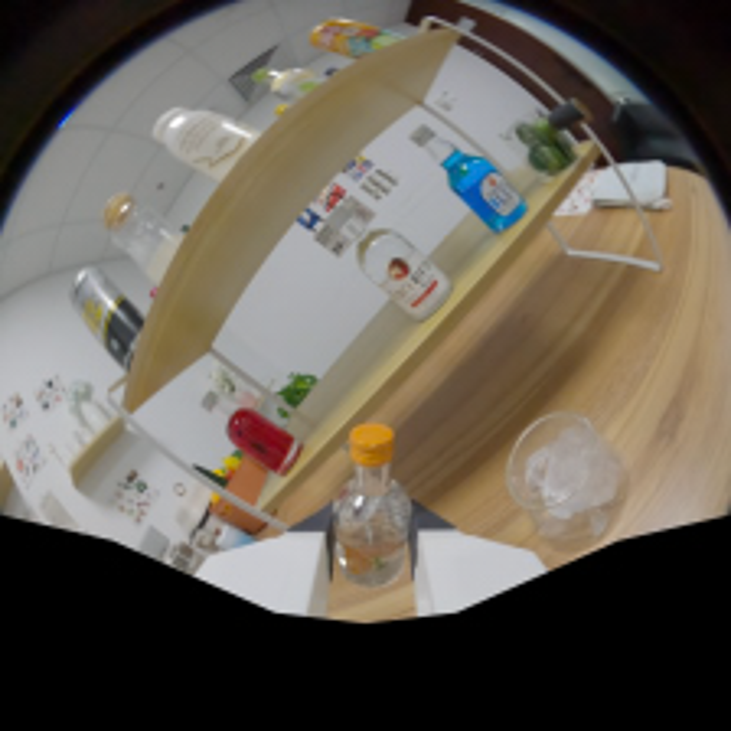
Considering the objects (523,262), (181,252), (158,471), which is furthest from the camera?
(158,471)

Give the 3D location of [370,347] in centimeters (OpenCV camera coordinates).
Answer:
(0.5, -2.0, 27.8)

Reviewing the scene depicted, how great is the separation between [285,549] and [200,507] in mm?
822

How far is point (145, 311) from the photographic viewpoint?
1.365m

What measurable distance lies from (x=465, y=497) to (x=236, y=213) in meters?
0.327

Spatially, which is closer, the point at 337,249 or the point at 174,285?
the point at 174,285

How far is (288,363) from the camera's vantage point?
214.3 centimetres

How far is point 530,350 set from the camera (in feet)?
1.021

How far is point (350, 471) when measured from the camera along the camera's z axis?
0.503m

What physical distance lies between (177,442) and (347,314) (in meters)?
1.413

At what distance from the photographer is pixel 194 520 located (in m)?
0.634

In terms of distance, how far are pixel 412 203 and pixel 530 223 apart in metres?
1.914

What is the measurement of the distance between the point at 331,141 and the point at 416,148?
1978 mm

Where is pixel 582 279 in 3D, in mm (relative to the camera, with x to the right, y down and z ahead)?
(289, -118, 283)

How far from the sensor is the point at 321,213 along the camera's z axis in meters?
1.751

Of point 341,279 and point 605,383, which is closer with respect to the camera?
point 605,383

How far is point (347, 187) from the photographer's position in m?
1.685

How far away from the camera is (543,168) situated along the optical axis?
0.148 meters

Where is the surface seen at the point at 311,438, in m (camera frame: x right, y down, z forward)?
(-0.047, 0.063, 0.242)

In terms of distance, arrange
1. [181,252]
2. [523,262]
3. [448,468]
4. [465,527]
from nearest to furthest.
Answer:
[181,252] < [465,527] < [448,468] < [523,262]

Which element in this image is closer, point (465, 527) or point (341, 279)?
point (465, 527)

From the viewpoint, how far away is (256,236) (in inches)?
9.67

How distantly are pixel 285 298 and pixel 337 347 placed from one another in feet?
1.738
